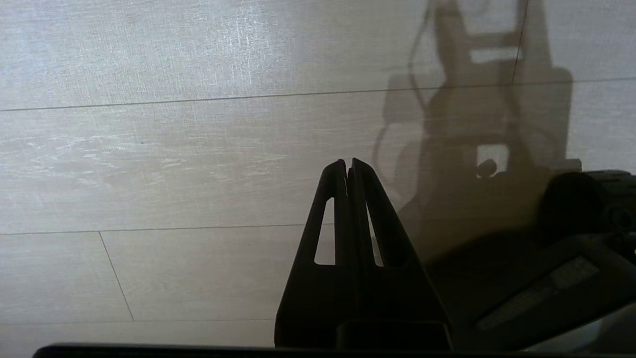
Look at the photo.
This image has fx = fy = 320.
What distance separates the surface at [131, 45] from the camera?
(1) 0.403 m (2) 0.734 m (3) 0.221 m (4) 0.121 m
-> (1)
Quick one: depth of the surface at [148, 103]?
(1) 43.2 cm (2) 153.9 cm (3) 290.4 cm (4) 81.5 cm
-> (1)
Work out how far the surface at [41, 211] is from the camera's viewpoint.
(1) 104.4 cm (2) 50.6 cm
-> (2)
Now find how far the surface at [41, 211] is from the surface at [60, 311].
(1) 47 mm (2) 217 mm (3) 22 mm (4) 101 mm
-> (2)
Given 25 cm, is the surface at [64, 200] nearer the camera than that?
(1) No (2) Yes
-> (1)
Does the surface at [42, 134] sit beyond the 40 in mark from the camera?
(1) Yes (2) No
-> (2)
